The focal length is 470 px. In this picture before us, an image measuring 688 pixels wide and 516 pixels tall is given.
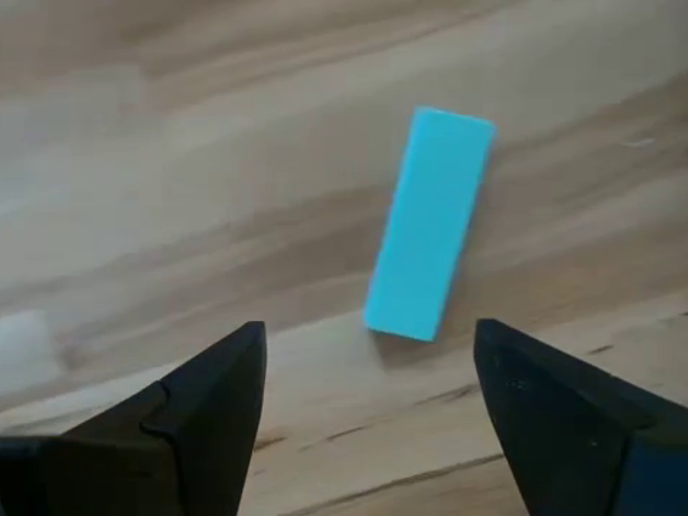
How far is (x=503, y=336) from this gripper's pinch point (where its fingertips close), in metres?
0.029

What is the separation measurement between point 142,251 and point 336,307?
9.2 centimetres

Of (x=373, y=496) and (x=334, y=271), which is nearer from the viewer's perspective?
(x=334, y=271)

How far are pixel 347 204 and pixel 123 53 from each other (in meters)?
0.113

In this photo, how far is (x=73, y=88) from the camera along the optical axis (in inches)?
7.69

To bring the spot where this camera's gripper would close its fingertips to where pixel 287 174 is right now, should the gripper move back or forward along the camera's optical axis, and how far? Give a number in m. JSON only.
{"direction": "forward", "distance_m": 0.091}

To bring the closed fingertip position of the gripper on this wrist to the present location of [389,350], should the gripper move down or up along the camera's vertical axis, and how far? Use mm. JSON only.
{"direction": "down", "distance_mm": 24}

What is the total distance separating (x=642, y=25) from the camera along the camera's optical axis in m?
0.184

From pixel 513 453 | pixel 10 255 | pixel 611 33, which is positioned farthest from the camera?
pixel 10 255

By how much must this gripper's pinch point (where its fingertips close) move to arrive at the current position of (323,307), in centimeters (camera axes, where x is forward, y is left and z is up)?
(10.2, 1.7, -0.4)

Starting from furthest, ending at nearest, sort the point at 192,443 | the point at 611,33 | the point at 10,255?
1. the point at 10,255
2. the point at 611,33
3. the point at 192,443

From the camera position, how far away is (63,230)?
20.8 cm

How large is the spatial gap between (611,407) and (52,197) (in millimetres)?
225

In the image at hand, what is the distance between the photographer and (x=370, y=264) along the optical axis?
207mm

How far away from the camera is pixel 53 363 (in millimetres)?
222

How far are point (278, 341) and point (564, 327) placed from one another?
0.129 m

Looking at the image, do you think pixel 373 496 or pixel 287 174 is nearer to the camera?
pixel 287 174

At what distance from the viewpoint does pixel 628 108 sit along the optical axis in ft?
0.624

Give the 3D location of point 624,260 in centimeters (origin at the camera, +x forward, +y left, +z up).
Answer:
(20.3, -12.1, -0.1)

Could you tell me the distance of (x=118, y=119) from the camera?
7.77 inches

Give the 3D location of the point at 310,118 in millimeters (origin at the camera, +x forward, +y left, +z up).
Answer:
(195, 14, 59)

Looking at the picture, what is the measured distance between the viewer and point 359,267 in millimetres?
207

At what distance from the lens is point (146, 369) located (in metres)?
0.221

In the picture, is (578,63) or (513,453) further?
(578,63)

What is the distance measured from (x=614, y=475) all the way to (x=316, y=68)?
17.4 cm

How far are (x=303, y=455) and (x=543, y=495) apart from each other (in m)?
0.168

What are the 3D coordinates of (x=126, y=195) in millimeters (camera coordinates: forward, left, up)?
(204, 97, 28)
